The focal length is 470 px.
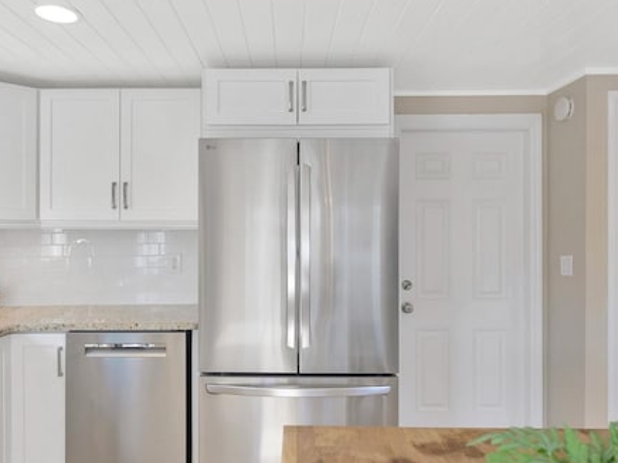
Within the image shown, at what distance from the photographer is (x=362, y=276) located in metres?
2.20

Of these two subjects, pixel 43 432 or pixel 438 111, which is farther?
pixel 438 111

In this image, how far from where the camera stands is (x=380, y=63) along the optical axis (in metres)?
2.44

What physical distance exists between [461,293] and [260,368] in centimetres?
145

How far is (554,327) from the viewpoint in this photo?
9.48ft

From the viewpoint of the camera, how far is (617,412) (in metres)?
2.65

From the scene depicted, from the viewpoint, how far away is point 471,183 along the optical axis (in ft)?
9.90

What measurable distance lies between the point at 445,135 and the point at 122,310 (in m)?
2.25

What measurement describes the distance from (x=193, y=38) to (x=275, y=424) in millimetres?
1805

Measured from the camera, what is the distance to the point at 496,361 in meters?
3.00

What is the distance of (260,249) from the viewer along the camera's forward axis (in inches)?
85.8

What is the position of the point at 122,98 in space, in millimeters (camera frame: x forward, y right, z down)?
(2671, -1077, -768)

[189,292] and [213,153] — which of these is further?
[189,292]

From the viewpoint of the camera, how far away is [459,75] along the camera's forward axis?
2.69m

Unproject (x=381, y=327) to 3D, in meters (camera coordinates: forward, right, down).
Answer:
(2.20, 0.33, 0.44)

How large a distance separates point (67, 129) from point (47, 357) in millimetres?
1271

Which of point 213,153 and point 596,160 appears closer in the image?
point 213,153

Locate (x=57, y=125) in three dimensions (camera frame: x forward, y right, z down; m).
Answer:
(2.64, -1.45, -0.61)

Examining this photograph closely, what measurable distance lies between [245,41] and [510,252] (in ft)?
6.64

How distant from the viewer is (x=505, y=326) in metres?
3.01

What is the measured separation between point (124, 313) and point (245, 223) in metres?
1.02
